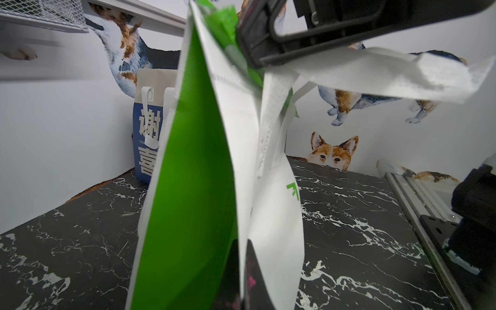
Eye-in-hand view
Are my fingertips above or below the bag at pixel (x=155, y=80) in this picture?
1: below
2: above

1

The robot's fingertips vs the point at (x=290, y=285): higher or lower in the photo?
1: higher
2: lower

1

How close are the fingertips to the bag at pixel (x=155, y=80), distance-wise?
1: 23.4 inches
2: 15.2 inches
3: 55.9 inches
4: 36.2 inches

2

